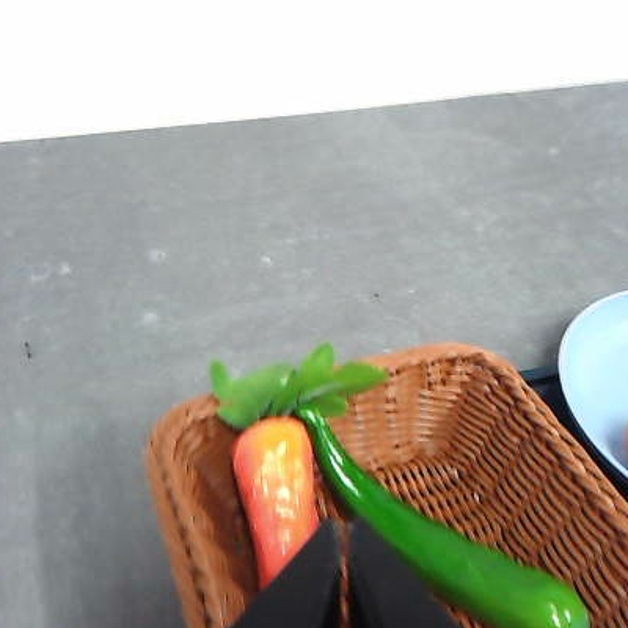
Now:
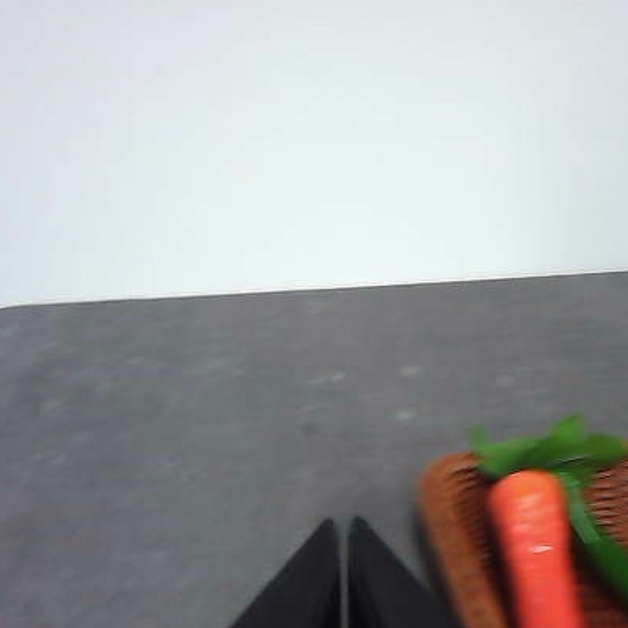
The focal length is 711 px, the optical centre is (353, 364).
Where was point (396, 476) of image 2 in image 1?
[138, 403]
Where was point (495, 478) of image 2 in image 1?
[238, 428]
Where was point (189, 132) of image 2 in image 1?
out of view
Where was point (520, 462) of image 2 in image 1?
[266, 407]
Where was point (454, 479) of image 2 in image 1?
[192, 431]
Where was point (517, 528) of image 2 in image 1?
[260, 493]
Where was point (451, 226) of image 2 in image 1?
[197, 55]
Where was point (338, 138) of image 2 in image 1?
out of view
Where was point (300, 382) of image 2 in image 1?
[16, 281]
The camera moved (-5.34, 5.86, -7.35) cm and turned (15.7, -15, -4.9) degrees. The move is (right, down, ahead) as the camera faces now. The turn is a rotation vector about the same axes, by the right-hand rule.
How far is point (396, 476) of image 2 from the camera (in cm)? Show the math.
In image 1: (138, 403)
Lens distortion: small
Corrected for the turn = (138, 403) rotated by (-15.7, 15, 4.9) degrees = (315, 590)
Disparity in y = 590 − 476 = 114 px
Pixels from centre = 590 − 364 = 226 px
Depth = (focal length × move down − pixels from centre × move ahead) / disparity = (711 × 5.86 − 226 × (-7.35)) / 114 = (4166.46 − (-1661.1)) / 114 = 5827.56 / 114 = 51.1 cm
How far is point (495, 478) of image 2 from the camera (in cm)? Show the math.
In image 1: (238, 428)
Lens distortion: small
Corrected for the turn = (238, 428) rotated by (-15.7, 15, 4.9) degrees = (411, 631)
Disparity in y = 631 − 478 = 153 px
Pixels from centre = 631 − 364 = 267 px
Depth = (focal length × move down − pixels from centre × move ahead) / disparity = (711 × 5.86 − 267 × (-7.35)) / 153 = (4166.46 − (-1962.45)) / 153 = 6128.91 / 153 = 40.1 cm
